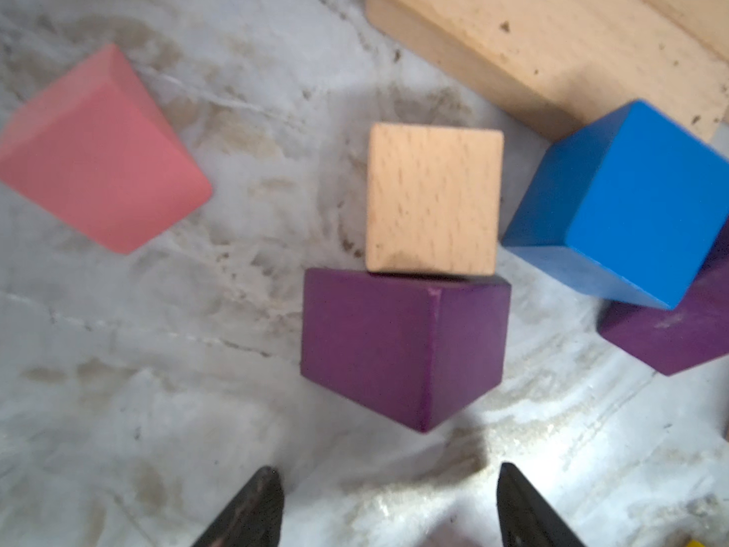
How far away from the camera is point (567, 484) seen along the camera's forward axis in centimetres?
9.2

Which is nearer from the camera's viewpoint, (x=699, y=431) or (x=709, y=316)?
(x=709, y=316)

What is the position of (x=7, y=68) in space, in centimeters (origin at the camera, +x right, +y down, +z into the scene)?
(-7.9, -4.3, 8.4)

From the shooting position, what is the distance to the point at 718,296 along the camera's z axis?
7.0cm

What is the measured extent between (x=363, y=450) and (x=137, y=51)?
0.350 ft

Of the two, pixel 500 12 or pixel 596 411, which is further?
pixel 596 411

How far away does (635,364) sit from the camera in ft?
0.298

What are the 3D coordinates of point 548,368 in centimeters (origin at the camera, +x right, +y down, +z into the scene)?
(5.2, 2.5, 8.9)

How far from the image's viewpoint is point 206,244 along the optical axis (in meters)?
0.087

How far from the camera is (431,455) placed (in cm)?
9.0

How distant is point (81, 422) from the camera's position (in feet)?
0.291

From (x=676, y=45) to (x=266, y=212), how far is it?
3.99 inches

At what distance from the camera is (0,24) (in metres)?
0.083

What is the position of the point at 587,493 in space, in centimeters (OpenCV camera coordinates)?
(6.7, 6.2, 9.3)

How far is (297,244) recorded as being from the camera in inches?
3.45

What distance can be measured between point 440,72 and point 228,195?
0.060 metres

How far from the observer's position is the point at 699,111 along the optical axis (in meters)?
0.073

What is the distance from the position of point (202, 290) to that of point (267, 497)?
0.166 ft

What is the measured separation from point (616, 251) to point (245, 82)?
0.089m

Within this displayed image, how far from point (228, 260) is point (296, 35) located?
53 millimetres
